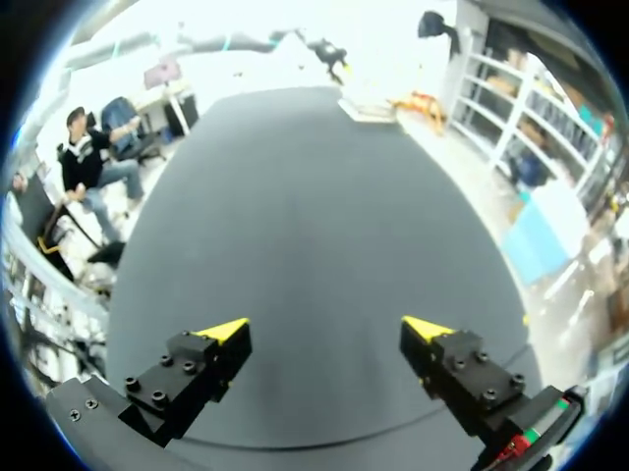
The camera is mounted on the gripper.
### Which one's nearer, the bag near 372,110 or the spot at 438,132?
When the bag near 372,110 and the spot at 438,132 are compared by distance to the camera, the closer is the bag near 372,110.

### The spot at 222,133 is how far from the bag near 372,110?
Going straight from the bag near 372,110 to the spot at 222,133 covers 45.4cm.

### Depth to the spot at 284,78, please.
The spot at 284,78 appears at a camera distance of 196.0cm.

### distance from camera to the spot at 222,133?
Relative to the camera, the spot at 222,133 sits at a depth of 48.6cm.

